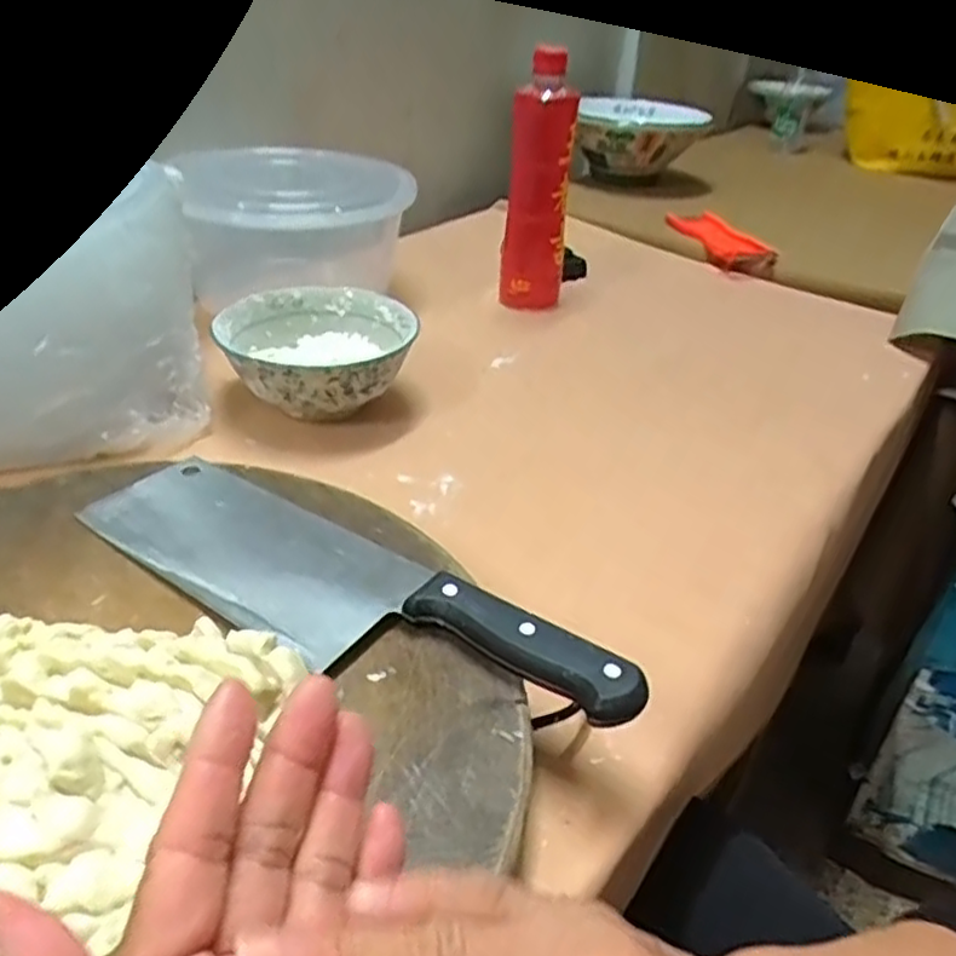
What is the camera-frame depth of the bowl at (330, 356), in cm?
60.8
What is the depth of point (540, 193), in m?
0.732
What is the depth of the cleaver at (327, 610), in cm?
37.4
